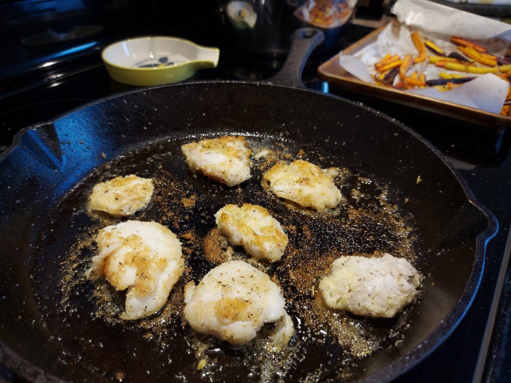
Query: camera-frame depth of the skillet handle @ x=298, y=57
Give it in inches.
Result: 17.3 in.
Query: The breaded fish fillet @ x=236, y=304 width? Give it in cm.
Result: 5.4 cm.
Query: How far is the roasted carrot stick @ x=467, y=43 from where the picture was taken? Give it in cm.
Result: 59.1 cm.
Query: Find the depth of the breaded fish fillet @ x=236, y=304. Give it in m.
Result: 0.286 m.
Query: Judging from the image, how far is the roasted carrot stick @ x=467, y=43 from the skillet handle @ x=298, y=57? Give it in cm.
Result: 29.3 cm.
